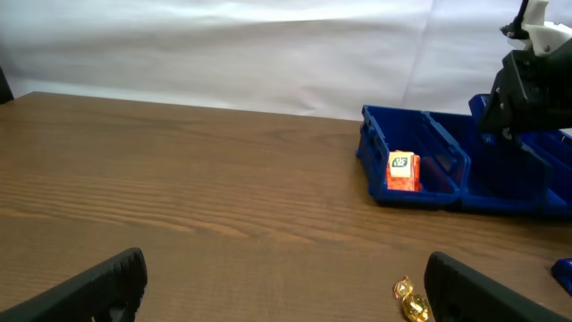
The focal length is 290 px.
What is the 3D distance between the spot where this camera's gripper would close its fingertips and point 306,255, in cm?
21.9

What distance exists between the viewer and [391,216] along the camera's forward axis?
1.205 feet

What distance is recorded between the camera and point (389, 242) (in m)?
0.33

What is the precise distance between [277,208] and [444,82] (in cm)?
41.7

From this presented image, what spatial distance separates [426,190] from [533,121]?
0.15m

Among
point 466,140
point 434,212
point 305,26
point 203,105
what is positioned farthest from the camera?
point 203,105

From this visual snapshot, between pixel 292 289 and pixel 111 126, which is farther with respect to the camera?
pixel 111 126

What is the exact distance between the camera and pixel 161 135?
505 mm

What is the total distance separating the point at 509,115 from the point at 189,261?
14.26 inches

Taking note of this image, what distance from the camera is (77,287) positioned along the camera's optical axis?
72mm

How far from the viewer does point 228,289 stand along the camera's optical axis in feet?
0.87

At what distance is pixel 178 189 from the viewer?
1.254 feet

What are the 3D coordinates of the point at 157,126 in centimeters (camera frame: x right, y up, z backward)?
(-22.3, 6.5, -53.0)

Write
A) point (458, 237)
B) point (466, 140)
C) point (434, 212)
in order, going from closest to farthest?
point (458, 237), point (434, 212), point (466, 140)

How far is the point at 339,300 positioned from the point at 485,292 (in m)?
0.22

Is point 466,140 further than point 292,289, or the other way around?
point 466,140

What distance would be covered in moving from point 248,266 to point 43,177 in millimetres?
310

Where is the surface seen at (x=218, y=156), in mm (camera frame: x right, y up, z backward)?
(-96, 8, -458)

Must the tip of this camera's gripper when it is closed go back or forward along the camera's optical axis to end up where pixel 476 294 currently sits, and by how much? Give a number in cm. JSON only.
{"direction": "back", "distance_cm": 2.8}

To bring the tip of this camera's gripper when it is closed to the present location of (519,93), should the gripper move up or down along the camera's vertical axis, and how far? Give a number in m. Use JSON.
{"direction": "up", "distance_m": 0.103}

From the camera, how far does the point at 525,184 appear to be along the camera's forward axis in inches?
14.44

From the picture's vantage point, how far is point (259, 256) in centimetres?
30.1

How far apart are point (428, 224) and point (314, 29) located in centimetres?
36.9

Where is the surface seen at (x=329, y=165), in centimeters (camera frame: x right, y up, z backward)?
(7.9, -0.5, -46.0)

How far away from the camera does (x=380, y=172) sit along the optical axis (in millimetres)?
376

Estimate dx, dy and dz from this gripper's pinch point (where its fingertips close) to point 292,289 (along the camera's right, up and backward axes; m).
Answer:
(0.012, -0.084, -0.174)

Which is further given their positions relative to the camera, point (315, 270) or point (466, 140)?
point (466, 140)
